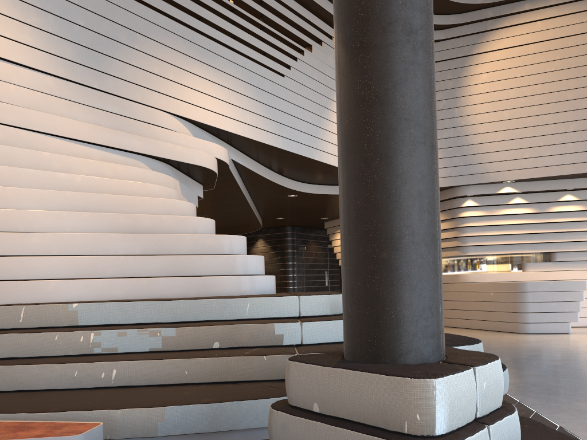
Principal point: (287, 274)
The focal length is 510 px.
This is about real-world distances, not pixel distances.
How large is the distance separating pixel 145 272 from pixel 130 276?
4.4 inches

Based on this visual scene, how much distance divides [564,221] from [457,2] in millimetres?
4347

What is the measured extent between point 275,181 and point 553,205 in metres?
5.15

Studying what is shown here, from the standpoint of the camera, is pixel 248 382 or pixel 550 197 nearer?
pixel 248 382

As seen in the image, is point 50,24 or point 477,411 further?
point 50,24

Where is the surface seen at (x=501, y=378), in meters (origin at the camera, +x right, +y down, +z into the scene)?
(0.75, 0.36, 1.77)

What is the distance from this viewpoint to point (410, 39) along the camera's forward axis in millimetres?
1768

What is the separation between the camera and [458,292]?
1016 cm

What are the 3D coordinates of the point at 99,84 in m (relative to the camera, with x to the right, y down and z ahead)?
(-1.78, -1.80, 4.77)

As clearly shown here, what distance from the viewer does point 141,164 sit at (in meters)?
5.09

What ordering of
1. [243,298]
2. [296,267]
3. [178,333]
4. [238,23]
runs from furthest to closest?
[296,267], [238,23], [243,298], [178,333]

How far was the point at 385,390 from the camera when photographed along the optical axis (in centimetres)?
155

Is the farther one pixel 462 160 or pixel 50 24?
pixel 462 160

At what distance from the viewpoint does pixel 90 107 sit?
15.4 ft

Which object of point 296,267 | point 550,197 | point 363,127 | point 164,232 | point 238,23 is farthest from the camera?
point 296,267

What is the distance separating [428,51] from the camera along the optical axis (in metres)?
1.81

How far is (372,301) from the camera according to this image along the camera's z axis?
69.7 inches

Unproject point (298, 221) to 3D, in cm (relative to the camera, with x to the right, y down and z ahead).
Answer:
(30, -147, 1396)

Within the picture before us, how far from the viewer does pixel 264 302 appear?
378 cm

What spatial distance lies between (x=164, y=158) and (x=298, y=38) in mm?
3607

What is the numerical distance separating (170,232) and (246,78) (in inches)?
122

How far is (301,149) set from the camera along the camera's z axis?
7.45m

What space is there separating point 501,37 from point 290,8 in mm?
4023
